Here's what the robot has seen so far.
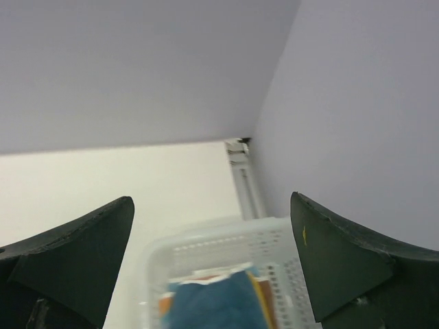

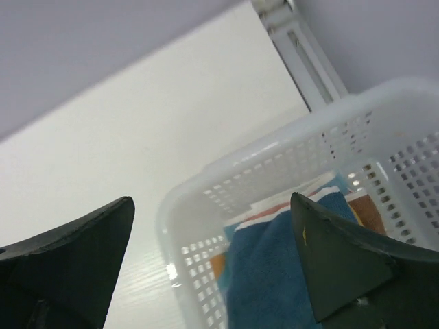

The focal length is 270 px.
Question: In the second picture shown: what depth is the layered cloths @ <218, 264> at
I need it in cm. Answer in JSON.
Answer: {"value_cm": 25.6}

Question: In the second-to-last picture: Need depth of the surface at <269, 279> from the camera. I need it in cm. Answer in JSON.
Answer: {"value_cm": 42.8}

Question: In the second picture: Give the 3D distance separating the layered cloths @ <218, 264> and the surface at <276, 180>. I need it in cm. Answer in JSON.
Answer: {"value_cm": 10.0}

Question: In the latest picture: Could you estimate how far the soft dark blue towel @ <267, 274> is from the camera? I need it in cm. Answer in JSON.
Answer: {"value_cm": 22.5}

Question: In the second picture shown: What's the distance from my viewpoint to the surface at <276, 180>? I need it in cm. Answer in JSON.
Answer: {"value_cm": 27.8}

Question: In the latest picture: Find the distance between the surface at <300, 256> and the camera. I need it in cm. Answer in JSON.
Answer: {"value_cm": 13.2}

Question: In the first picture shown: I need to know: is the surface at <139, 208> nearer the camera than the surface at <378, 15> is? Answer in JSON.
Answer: {"value": false}

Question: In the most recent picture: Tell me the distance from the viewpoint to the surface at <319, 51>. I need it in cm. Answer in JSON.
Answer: {"value_cm": 35.9}

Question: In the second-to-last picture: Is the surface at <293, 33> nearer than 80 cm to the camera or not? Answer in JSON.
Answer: {"value": true}

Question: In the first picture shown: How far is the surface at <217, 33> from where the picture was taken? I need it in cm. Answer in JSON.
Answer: {"value_cm": 37.0}

